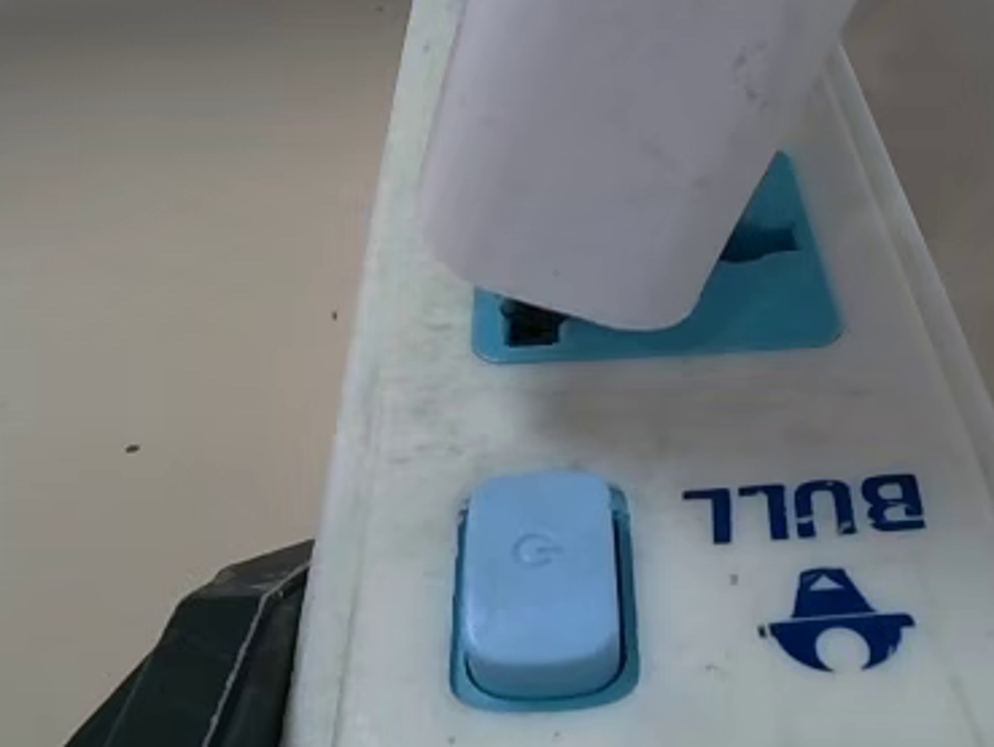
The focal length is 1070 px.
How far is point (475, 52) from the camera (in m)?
0.072
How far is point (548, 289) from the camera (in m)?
0.081
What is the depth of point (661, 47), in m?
0.067
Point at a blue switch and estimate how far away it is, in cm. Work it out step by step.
Location: (537, 637)
Endpoints: (459, 587), (620, 587)
Apparent size = 620 − 459 = 161 px
True size ≈ 1.1 cm
Depth = focal length × true size ÷ apparent size = 1070 × 1.1 ÷ 161 = 7.3 cm
